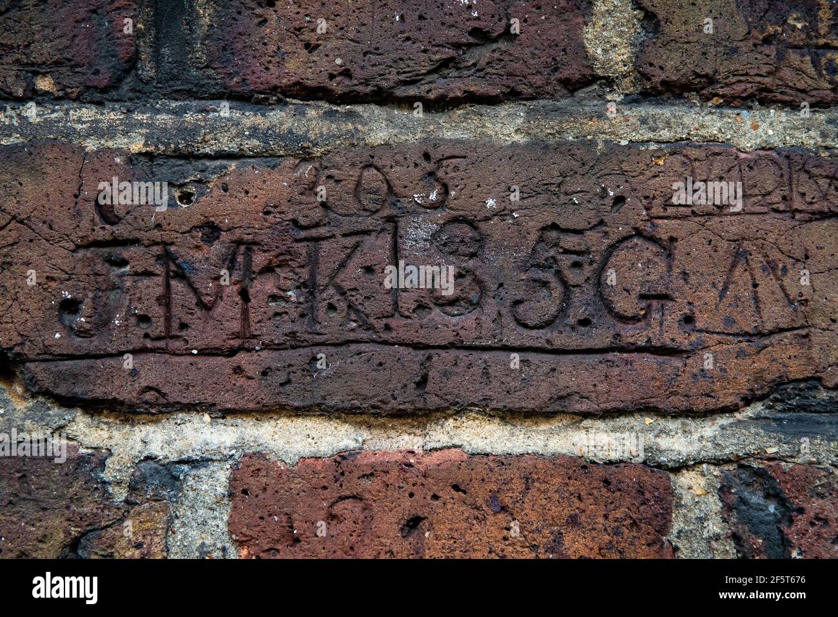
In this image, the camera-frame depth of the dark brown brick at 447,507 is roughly 21.9cm.
